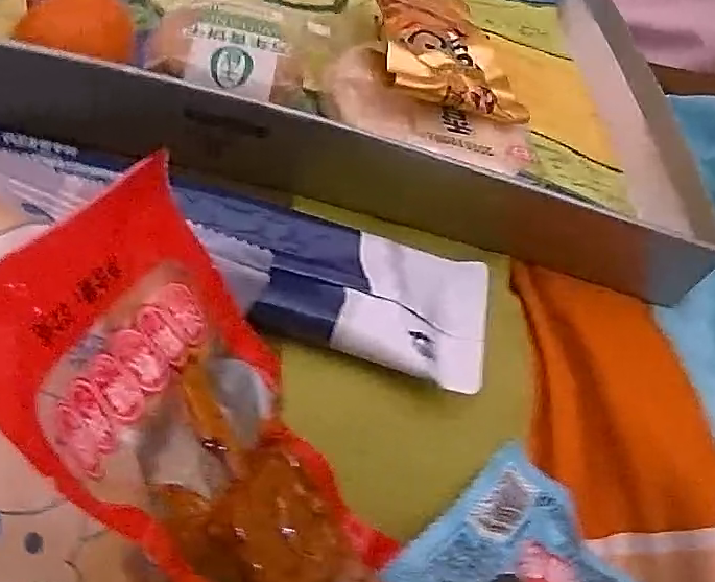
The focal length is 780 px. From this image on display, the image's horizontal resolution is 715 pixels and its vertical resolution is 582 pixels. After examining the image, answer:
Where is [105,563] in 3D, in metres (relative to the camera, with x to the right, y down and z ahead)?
(-0.045, 0.047, 0.126)

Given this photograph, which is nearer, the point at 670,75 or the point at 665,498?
the point at 665,498

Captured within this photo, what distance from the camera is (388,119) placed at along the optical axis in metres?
0.24

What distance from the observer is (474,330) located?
8.31 inches

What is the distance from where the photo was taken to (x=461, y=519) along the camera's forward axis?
183 mm

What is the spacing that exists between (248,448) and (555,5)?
0.35m

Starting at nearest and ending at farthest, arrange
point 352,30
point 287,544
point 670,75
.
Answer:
point 287,544 → point 352,30 → point 670,75

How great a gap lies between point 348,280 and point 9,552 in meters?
0.11

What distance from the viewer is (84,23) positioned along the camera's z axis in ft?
0.67

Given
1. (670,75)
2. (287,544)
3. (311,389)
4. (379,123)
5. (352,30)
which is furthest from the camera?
(670,75)

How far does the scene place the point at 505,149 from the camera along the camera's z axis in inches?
10.14

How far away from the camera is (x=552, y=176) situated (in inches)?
12.00

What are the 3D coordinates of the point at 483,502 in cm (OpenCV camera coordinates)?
(3.2, 5.2, 18.8)

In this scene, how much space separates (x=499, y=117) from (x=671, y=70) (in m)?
0.21

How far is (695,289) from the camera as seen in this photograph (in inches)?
11.67

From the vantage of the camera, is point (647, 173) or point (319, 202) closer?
point (319, 202)

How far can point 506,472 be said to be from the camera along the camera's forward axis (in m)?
0.20

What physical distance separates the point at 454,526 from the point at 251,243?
0.278 ft

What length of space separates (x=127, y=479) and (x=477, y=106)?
172 millimetres

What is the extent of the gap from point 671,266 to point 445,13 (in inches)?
4.98

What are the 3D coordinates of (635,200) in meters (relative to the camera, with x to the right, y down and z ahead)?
(0.118, -0.041, 0.319)

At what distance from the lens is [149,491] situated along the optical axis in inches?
5.24

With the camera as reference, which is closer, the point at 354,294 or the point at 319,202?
the point at 354,294
